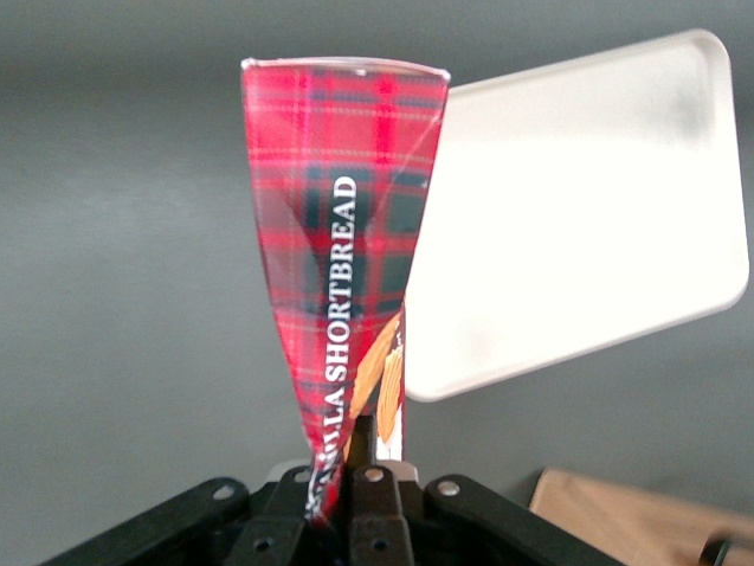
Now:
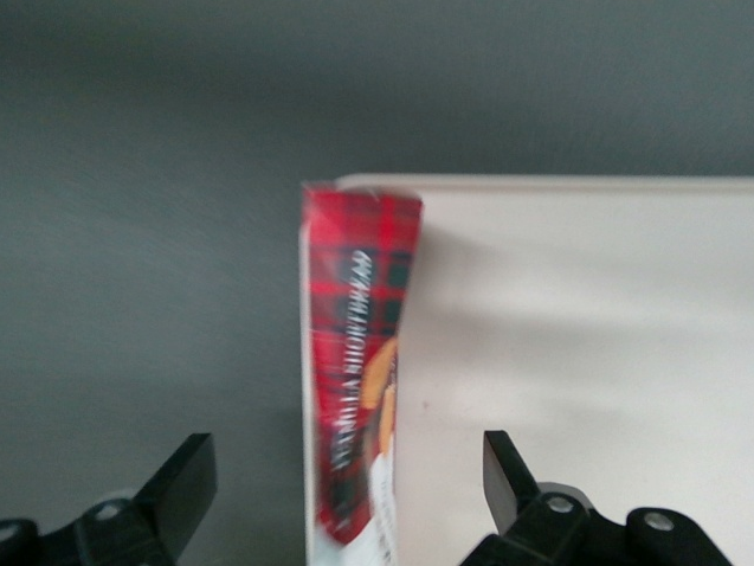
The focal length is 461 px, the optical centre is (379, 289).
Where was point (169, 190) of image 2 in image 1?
[241, 147]
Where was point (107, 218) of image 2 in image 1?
[205, 176]
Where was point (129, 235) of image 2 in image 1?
[222, 183]
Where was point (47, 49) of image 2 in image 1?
[137, 70]
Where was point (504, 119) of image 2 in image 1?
[444, 50]
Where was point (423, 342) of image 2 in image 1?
[425, 210]
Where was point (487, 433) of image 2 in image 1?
on the gripper
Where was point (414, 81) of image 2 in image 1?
[381, 37]
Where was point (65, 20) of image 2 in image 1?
[144, 48]
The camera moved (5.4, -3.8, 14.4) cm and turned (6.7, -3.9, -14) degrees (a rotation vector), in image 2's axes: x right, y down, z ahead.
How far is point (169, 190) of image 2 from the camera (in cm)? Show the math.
Match in image 1: (241, 147)
Lens distortion: small
Corrected for the turn = (241, 147) rotated by (-6.7, 3.9, 14) degrees = (308, 182)
Shift in x = 308 - 169 = 139 px
Pixels from centre = 308 - 379 = -71 px
Depth = (focal length * move right - pixels from centre * move ahead) / shift = (461 * 5.4 - (-71) * 14.4) / 139 = (2489.4 - (-1022.4)) / 139 = 3511.8 / 139 = 25.3 cm
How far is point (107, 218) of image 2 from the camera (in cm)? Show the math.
Match in image 1: (205, 176)
Lens distortion: small
Corrected for the turn = (205, 176) rotated by (-6.7, 3.9, 14) degrees = (268, 200)
Shift in x = 268 - 107 = 161 px
Pixels from centre = 268 - 379 = -111 px
Depth = (focal length * move right - pixels from centre * move ahead) / shift = (461 * 5.4 - (-111) * 14.4) / 161 = (2489.4 - (-1598.4)) / 161 = 4087.8 / 161 = 25.4 cm
